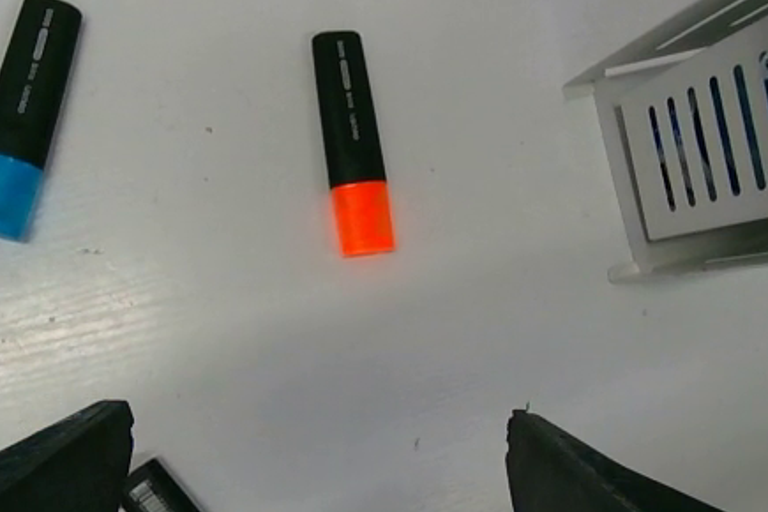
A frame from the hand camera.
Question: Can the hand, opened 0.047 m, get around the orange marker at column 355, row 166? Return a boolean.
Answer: True

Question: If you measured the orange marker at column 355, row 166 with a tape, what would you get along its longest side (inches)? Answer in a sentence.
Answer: Based on the photo, the length of the orange marker at column 355, row 166 is estimated at 4.1 in.

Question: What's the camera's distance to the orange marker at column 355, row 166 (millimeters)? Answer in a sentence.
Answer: Seen from the camera, the orange marker at column 355, row 166 lies at a depth of 318 mm.

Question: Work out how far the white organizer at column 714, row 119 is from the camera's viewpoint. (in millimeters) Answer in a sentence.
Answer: In camera coordinates, the white organizer at column 714, row 119 has a depth of 286 mm.

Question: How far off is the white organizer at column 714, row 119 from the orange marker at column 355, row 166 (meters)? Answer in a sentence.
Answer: Measured point to point, the orange marker at column 355, row 166 and the white organizer at column 714, row 119 are 0.153 m apart.

